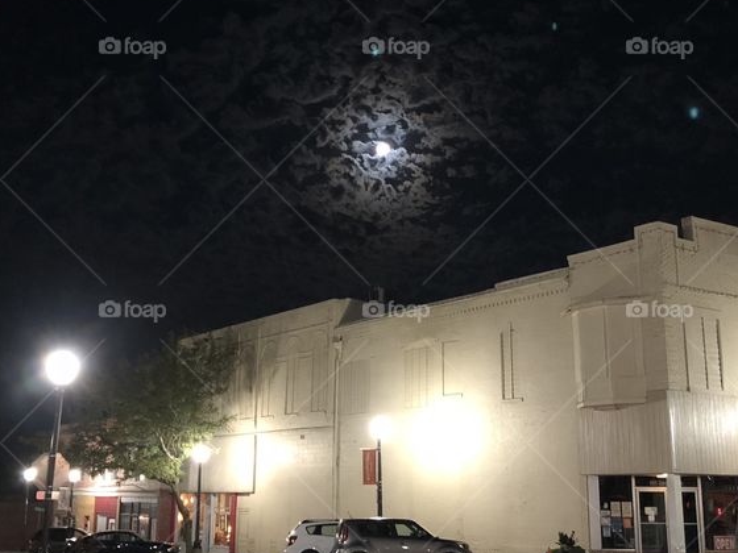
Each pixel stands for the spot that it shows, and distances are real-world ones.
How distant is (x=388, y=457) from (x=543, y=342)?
8.85 meters

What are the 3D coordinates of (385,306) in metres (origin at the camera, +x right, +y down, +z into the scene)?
(0.71, 1.27, 40.94)

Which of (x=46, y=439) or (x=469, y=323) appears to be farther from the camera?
(x=46, y=439)

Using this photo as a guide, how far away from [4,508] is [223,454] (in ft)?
57.4

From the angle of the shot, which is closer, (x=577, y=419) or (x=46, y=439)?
(x=577, y=419)

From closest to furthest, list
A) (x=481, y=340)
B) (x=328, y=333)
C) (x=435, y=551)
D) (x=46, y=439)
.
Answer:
(x=435, y=551) → (x=481, y=340) → (x=328, y=333) → (x=46, y=439)

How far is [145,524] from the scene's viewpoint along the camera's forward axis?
1959 inches

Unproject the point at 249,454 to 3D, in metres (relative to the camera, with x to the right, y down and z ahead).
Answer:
(-5.52, 8.28, 44.42)

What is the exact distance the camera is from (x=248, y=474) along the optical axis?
4420cm

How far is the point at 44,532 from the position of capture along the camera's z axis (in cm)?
1858

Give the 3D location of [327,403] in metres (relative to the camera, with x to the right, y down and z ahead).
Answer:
(-1.76, 5.41, 40.74)

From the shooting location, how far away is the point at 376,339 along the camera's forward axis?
39354 millimetres

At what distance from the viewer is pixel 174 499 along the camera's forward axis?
45213 millimetres

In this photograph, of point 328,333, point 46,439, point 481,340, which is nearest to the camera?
point 481,340

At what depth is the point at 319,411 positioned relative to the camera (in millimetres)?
40965

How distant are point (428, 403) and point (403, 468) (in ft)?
9.50

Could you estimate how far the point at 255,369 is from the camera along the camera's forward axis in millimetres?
45120

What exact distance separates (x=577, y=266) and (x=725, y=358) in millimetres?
5530

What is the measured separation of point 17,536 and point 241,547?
18710 mm

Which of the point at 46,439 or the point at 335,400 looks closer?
the point at 335,400

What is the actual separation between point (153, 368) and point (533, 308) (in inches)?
717

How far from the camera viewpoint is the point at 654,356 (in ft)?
96.7

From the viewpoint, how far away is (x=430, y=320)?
37160mm
